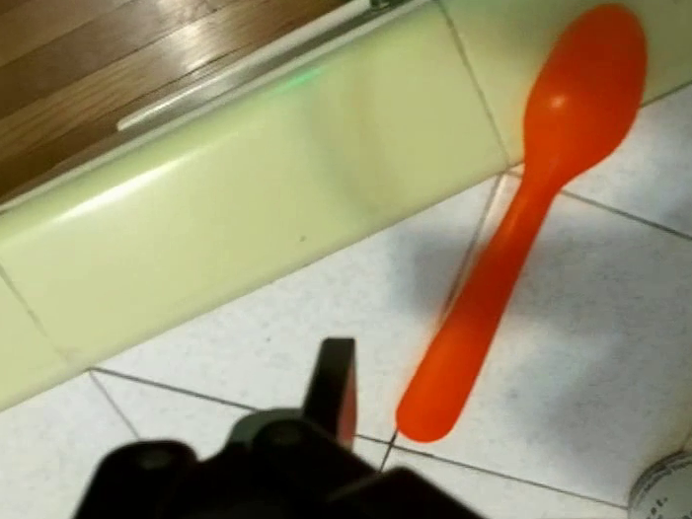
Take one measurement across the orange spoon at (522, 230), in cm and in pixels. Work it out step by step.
True span ≈ 15.5 cm
Opposite edges: (422, 441), (628, 10)
Span in pixels = √((628 - 422)² + (441 - 10)²) = 478 px
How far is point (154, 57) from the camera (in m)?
1.054
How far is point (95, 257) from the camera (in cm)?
22.1
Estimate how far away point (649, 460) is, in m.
0.279
